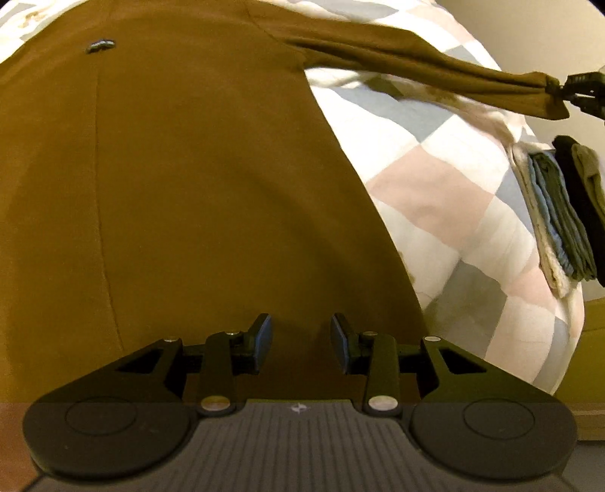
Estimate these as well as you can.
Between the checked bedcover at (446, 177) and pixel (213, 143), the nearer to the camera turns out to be pixel (213, 143).
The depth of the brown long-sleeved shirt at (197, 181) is nineteen centimetres.
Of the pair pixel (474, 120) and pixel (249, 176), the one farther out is pixel (474, 120).
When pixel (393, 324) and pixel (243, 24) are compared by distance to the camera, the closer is pixel (393, 324).
